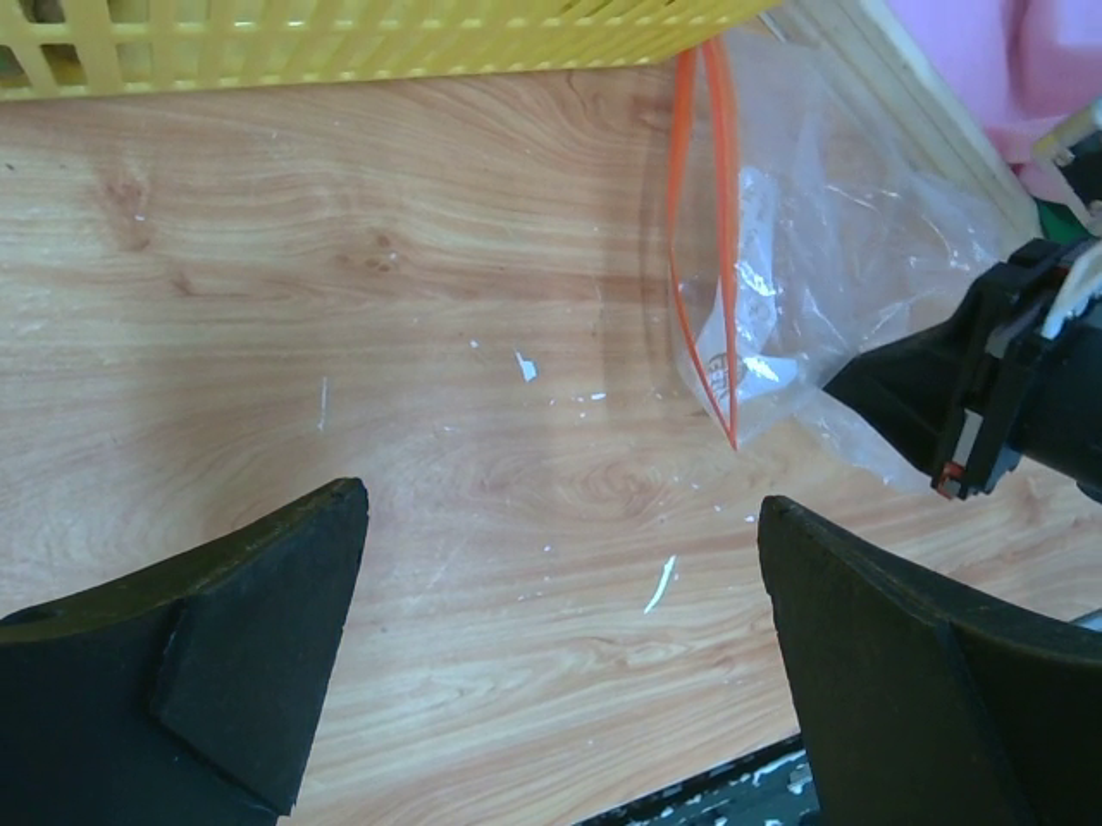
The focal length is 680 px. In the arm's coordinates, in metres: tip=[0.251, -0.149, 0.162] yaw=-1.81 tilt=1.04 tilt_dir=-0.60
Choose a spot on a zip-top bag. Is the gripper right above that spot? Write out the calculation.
Zip-top bag: at (810, 258)
Spot straight below the gripper: (377, 480)
Offset right in the image ≈ 0.253 m
Offset up in the image ≈ 0.135 m
Image right, in the arm's axes = (cos(yaw), sin(yaw)) = (cos(-1.81), sin(-1.81)) = (-0.237, -0.972)
Image up, in the arm's axes = (-sin(yaw), cos(yaw)) = (0.972, -0.237)
Move = offset right · image right + offset up · image up = 0.253 · (-0.237, -0.972) + 0.135 · (0.972, -0.237) = (0.071, -0.278) m
Goal = tip + move = (0.251, -0.149) + (0.071, -0.278) = (0.322, -0.427) m
Length of the move = √(0.071² + (-0.278)²) = 0.287 m
Lined up (within 0.02 m)? 0.287 ≥ 0.02, so no
